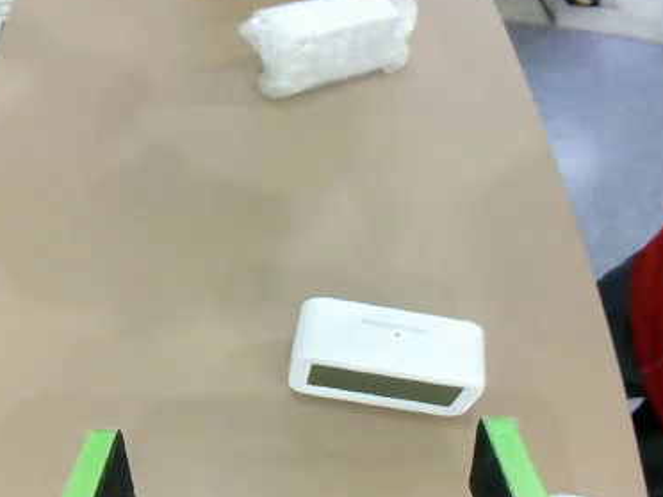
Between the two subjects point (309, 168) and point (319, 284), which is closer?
point (319, 284)

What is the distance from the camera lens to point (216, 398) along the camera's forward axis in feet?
1.552

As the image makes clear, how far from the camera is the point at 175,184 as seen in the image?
1.873 feet

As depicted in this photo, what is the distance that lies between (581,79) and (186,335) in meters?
2.003

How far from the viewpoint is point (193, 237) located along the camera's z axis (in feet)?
1.784

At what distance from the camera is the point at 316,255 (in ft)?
1.803

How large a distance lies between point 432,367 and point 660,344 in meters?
0.387

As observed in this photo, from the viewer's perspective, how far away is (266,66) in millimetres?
605

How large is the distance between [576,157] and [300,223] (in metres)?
1.578

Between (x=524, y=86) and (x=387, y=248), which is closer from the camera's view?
(x=387, y=248)

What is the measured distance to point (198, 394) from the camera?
47.2 cm

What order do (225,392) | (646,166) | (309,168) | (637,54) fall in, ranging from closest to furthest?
(225,392) → (309,168) → (646,166) → (637,54)

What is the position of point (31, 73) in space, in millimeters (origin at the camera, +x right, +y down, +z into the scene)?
(-319, -189, 625)

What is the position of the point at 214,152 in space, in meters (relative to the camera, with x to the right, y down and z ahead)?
(-0.109, -0.090, 0.596)

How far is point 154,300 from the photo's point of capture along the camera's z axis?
0.508 meters

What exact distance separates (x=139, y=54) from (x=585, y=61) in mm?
1941

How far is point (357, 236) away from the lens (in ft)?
1.853

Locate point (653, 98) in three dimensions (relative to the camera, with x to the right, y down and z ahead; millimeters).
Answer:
(1175, -543, 2120)

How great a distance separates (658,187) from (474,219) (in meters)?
1.605

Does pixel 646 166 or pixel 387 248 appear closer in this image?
pixel 387 248

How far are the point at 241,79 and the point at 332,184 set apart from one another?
6.27 inches

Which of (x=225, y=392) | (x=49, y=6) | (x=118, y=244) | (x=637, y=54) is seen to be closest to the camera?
(x=225, y=392)

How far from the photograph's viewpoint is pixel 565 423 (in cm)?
49.2
